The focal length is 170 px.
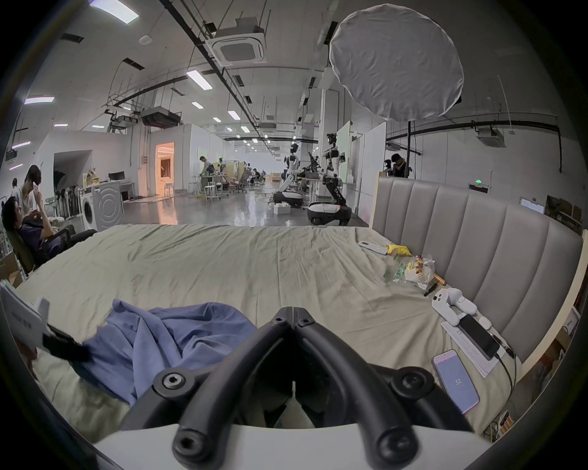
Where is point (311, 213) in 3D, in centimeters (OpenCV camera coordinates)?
(27.9, -35.8, 277.3)

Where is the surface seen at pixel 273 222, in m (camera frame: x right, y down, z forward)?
(-0.363, -0.229, 3.036)

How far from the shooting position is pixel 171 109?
4.534 metres

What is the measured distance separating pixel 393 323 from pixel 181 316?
0.502 metres

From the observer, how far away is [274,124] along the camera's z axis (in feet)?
21.224

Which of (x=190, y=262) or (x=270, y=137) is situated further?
(x=270, y=137)

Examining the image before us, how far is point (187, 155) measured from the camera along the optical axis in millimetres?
5581

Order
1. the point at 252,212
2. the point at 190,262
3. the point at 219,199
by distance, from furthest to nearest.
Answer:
the point at 219,199 > the point at 252,212 > the point at 190,262

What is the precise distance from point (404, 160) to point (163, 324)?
4.591 meters

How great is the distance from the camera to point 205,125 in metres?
6.125

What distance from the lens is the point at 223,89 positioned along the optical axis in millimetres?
4607

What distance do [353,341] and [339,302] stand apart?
4.98 inches

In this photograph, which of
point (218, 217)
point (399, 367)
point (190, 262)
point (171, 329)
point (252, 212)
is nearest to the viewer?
point (399, 367)

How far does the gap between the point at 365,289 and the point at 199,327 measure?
1.464ft

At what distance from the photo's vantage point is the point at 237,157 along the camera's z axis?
650.3cm

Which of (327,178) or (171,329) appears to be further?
(327,178)

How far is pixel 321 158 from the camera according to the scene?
2560 millimetres

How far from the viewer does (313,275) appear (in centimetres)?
54.6

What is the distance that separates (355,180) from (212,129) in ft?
22.093

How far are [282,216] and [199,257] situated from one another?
111.54 inches

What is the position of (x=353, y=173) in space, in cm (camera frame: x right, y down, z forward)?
(133.0, -139.9, 362.2)

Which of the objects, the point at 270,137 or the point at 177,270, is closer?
the point at 177,270

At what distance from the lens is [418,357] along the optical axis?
23.6 cm
